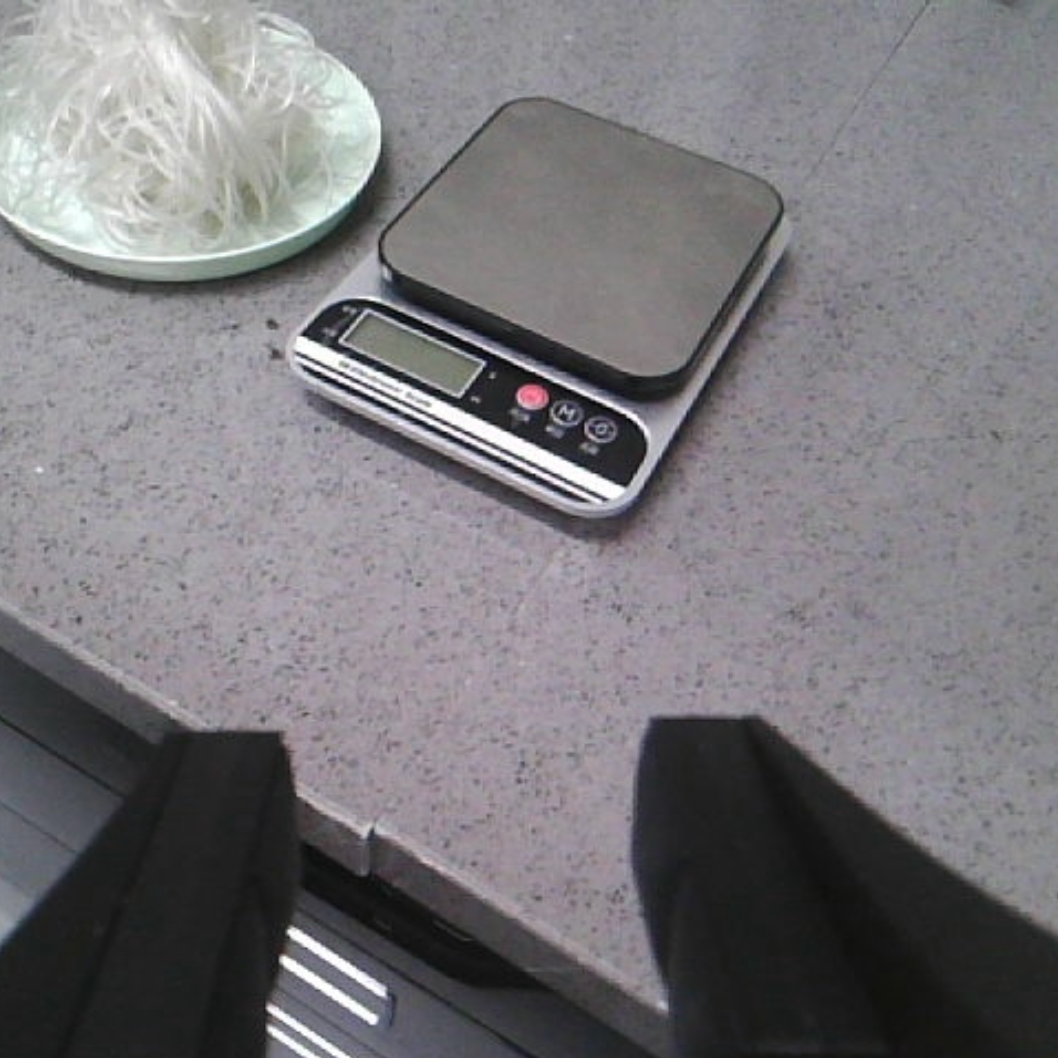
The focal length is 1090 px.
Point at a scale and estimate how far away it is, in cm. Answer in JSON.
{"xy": [538, 322], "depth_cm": 41.8}
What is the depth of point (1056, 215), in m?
0.54
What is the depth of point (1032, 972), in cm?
7.1
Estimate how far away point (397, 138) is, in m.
0.54
